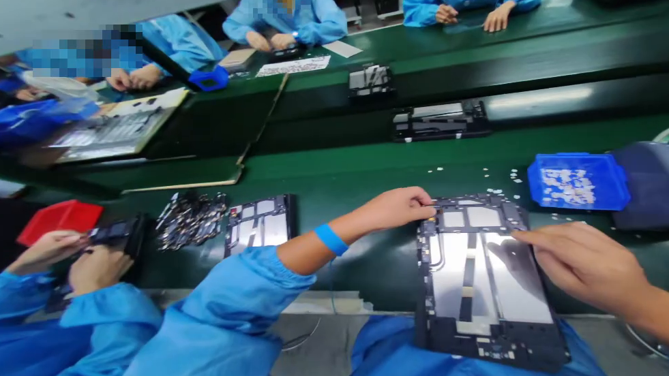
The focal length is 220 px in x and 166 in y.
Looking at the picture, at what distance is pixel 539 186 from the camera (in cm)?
33.0

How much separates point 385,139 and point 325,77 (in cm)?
49.0

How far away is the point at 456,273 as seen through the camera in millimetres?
270

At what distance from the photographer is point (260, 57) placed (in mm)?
1091

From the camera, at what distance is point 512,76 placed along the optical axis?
51.5 cm

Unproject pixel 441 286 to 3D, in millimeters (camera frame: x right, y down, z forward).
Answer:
(143, 178, 270)

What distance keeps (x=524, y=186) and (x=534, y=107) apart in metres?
0.31

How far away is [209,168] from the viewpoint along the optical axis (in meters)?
0.77

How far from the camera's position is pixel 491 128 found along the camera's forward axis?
47.1 cm

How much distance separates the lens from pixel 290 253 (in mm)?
289

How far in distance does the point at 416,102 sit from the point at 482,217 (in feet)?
1.51

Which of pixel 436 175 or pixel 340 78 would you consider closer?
pixel 436 175

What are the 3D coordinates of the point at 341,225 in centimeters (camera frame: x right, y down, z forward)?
(1.1, 6.5, 29.4)

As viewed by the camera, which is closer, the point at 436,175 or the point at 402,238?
the point at 436,175

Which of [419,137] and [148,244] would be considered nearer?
[419,137]

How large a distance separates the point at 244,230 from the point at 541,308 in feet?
1.90

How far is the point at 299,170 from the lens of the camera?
0.63 m

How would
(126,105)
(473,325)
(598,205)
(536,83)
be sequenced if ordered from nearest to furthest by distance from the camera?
(473,325), (598,205), (536,83), (126,105)

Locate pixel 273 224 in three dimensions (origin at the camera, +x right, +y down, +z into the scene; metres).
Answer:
(-0.131, 0.111, 0.543)

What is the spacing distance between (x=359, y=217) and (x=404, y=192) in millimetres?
88

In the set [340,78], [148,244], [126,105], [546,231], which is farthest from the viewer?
[126,105]

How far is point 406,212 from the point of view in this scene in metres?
0.30

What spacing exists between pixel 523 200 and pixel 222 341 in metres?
0.53
